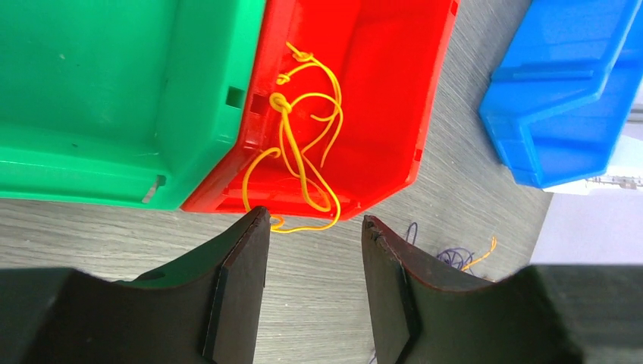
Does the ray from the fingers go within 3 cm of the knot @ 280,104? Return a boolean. false
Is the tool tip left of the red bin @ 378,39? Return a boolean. true
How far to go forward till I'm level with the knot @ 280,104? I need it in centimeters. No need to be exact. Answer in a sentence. For the fingertips to be even with the knot @ 280,104, the arm must advance 2 cm.
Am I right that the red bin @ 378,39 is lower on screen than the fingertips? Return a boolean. False.
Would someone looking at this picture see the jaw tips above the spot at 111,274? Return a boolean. True.
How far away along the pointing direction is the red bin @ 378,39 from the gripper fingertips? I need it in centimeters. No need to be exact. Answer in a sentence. Measured along the approach axis, the fingertips are short of the red bin @ 378,39 by 13 cm.
